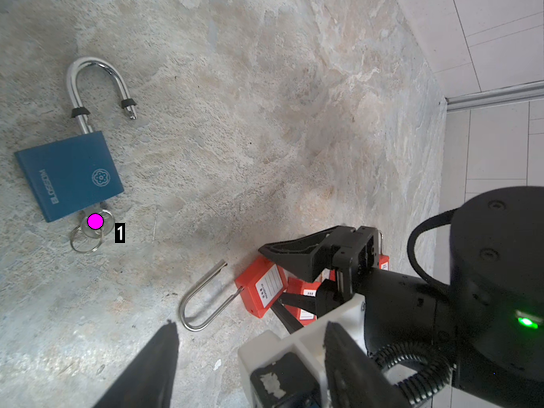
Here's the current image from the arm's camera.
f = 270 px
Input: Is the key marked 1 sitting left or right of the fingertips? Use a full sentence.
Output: For alignment with the key marked 1, the direction of travel is left.
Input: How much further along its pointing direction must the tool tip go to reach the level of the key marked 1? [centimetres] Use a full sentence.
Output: Along the tool axis, the key marked 1 sits beyond the tool tip by 8.1 cm.
